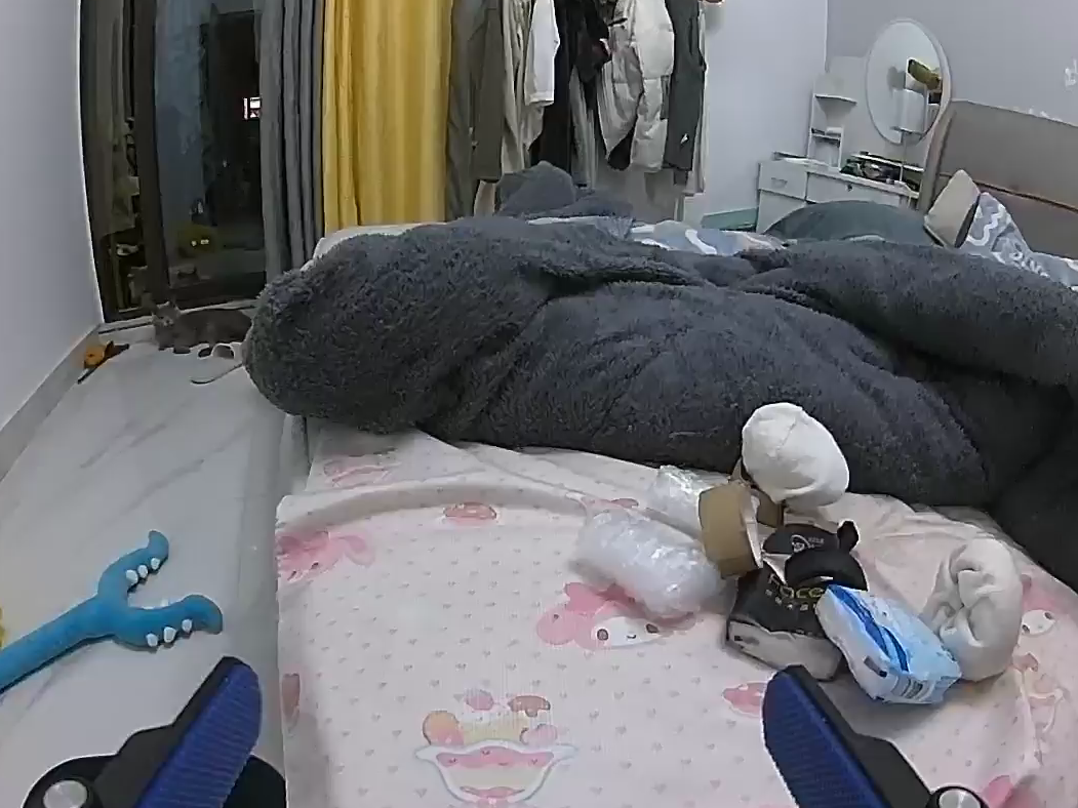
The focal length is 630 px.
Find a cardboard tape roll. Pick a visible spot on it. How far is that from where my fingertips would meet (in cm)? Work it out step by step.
Where the fingertips would meet: pixel (507, 655), depth ~ 13.1 cm
Cardboard tape roll: pixel (729, 529), depth ~ 27.4 cm
Ahead = object depth - fingertip depth = 27.4 - 13.1 = 14.3 cm
Right of the fingertips ~ 10.0 cm
Down from the fingertips ~ -1.7 cm
Straight-line distance = sqrt(ahead**2 + right**2 + down**2) = sqrt(14.3**2 + 10.0**2 + (-1.7)**2) = 17.5 cm
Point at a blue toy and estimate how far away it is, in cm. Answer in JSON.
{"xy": [93, 621], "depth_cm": 79.9}
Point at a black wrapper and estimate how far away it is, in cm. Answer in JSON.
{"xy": [796, 601], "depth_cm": 27.0}
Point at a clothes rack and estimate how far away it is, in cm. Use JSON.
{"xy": [596, 57], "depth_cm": 163.7}
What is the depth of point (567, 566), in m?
0.310
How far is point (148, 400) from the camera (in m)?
1.568
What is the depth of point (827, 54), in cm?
200.8
